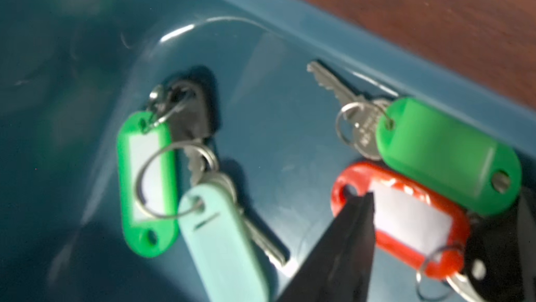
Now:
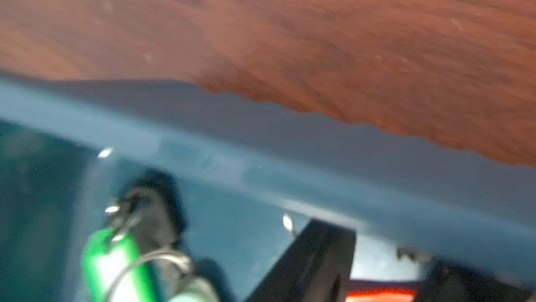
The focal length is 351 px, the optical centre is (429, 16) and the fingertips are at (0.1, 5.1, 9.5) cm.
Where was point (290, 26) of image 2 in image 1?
out of view
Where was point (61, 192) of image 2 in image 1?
[107, 70]
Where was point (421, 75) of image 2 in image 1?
[462, 26]
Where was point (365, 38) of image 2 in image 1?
out of view
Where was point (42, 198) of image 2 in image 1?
[84, 73]
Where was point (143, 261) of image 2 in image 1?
[175, 148]
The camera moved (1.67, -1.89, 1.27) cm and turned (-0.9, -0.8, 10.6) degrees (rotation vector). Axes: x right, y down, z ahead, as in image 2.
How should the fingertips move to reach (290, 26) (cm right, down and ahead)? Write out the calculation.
Match in image 1: out of view, so can't triangulate
Depth by eye ~ 12.4 cm
Right of the camera = (x - centre x) * depth / focal length = (290 - 429) * 12.4 / 351 = -4.9 cm
Down from the camera = (y - centre y) * depth / focal length = (26 - 16) * 12.4 / 351 = 0.4 cm
Offset = (right, down, depth) - fingertips = (-4.9, 0.4, 12.4) - (0.1, 5.1, 9.5) = (-5.0, -4.7, 2.9) cm
Between the fingers? no
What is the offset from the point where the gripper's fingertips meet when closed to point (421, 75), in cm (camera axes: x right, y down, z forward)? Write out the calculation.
Match in image 1: (462, 26)
Lens distortion: small
Corrected for the turn = (462, 26) rotated by (0.9, 0.8, -10.6) degrees = (468, 14)
Shift in y = 14 - 75 = -61 px
Pixels from centre = 14 - 16 = -2 px
Depth = (focal length * move down - pixels from centre * move ahead) / shift = (351 * (-1.89) - (-2) * 1.27) / (-61) = (-663.39 - (-2.54)) / (-61) = -660.85 / (-61) = 10.8 cm
Right of the camera = (x - centre x) * depth / focal length = (421 - 429) * 10.8 / 351 = -0.2 cm
Down from the camera = (y - centre y) * depth / focal length = (75 - 16) * 10.8 / 351 = 1.8 cm
Offset = (right, down, depth) - fingertips = (-0.2, 1.8, 10.8) - (0.1, 5.1, 9.5) = (-0.3, -3.3, 1.3) cm
Between the fingers? no
